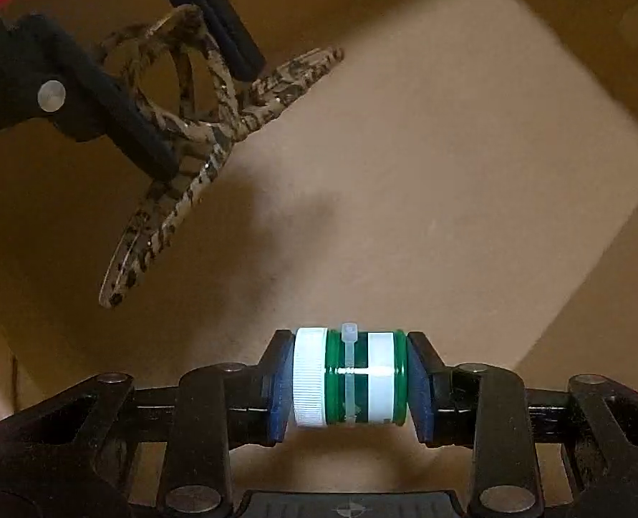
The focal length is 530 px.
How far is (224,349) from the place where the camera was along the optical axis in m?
0.225

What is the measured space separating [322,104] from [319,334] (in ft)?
0.523

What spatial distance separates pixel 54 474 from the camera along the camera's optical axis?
0.058m

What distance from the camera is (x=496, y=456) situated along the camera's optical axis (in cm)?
6.9

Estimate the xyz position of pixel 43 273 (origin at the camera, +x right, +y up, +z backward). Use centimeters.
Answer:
(-12.6, -0.9, -22.2)

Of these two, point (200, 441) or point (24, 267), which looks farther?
point (24, 267)

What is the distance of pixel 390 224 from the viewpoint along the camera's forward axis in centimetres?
24.9

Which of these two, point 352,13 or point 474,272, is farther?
point 352,13

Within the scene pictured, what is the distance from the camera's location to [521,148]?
0.268 meters

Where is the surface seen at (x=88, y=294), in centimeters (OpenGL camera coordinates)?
(-10.3, -1.7, -22.4)

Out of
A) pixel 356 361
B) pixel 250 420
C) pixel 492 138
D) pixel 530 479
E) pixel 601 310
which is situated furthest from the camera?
pixel 492 138

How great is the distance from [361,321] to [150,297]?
0.306 feet

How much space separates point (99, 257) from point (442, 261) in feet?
0.517

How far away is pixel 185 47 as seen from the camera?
0.129m

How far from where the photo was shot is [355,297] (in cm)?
23.7

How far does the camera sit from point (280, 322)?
231mm

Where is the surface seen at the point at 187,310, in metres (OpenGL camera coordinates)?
(-0.057, -0.023, -0.228)

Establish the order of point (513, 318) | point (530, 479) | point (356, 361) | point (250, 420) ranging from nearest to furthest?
point (530, 479) → point (250, 420) → point (356, 361) → point (513, 318)

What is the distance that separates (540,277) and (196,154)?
18.5 cm

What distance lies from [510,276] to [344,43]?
151 mm

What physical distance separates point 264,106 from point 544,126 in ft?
0.644

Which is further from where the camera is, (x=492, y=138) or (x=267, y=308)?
(x=492, y=138)

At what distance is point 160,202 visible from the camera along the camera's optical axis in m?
0.136
